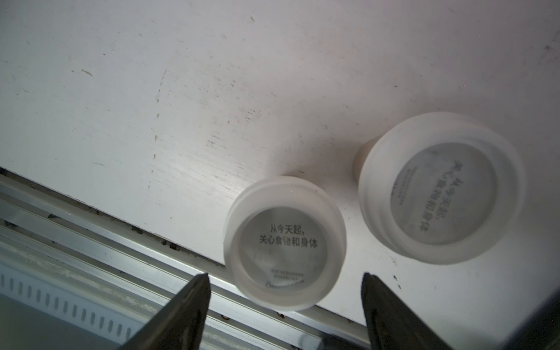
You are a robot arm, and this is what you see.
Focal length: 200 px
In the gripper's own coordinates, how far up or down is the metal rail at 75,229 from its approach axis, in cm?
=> down: 5.3 centimetres
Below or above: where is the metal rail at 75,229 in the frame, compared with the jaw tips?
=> above
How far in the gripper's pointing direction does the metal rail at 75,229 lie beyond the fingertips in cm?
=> about 9.5 centimetres
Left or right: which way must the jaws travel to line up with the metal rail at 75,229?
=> left
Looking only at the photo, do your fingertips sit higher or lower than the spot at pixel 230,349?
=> higher
